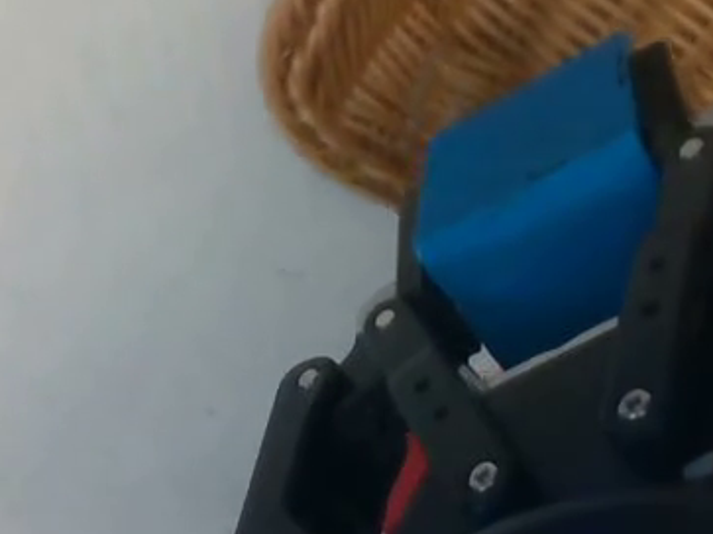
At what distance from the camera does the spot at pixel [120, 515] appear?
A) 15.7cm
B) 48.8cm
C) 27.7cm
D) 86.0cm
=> B
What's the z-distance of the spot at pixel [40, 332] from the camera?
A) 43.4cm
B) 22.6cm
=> A
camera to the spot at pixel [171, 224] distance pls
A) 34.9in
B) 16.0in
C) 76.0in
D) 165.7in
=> B
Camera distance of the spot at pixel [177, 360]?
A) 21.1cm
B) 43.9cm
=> B
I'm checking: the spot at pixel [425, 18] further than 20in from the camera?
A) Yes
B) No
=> B
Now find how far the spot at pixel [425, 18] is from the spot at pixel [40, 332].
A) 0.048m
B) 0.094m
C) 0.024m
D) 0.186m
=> D
